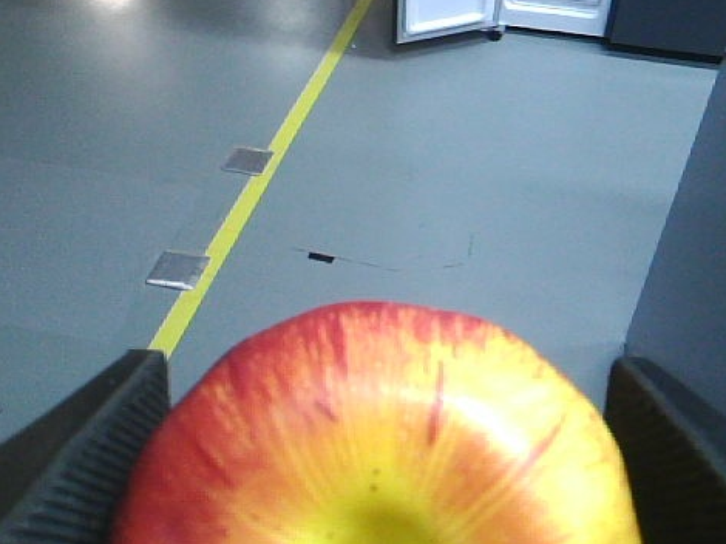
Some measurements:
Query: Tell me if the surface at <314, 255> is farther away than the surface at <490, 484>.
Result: Yes.
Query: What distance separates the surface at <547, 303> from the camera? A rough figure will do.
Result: 1.7 m.
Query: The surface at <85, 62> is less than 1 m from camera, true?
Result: No.
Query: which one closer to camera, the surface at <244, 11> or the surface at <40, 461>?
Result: The surface at <40, 461>.
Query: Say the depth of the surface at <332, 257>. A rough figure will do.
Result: 1.8 m.
